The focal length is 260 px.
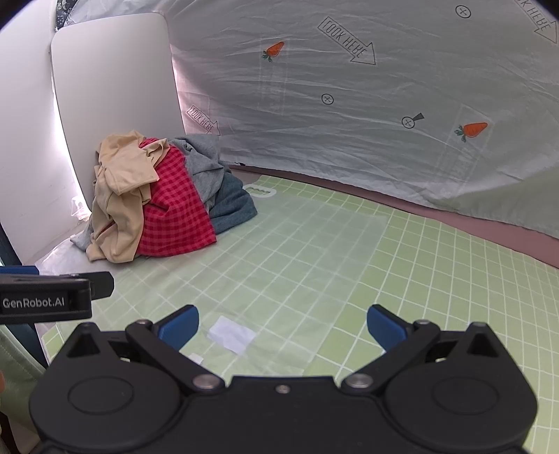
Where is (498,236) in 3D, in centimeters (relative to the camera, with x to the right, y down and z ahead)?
(48.7, -1.1, 44.8)

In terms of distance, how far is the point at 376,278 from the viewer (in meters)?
0.398

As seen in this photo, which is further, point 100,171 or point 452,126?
point 100,171

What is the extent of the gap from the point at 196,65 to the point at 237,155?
0.325 meters

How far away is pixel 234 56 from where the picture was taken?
555 millimetres

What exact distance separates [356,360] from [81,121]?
0.798 m

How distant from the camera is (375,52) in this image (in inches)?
15.81

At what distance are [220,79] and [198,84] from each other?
0.091m

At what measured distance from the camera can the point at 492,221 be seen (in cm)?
45.3

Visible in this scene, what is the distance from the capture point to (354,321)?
333 mm

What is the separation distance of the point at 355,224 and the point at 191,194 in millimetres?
329

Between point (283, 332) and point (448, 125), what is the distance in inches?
19.69

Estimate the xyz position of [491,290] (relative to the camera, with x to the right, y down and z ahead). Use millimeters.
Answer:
(367, 87, 350)

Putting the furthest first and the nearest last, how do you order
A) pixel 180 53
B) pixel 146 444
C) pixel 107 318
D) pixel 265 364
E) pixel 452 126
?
pixel 180 53 > pixel 452 126 > pixel 107 318 > pixel 265 364 > pixel 146 444

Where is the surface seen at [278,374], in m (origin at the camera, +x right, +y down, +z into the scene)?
(-0.008, 0.155, 0.275)

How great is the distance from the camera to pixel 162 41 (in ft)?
1.861

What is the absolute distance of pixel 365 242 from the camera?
1.548ft

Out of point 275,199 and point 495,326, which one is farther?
point 275,199

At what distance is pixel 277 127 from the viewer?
2.152 feet

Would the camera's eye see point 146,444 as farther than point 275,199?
No

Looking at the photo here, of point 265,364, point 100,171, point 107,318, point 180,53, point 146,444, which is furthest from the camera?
point 180,53

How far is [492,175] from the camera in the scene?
40.5cm

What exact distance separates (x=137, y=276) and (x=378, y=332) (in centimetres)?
43.5
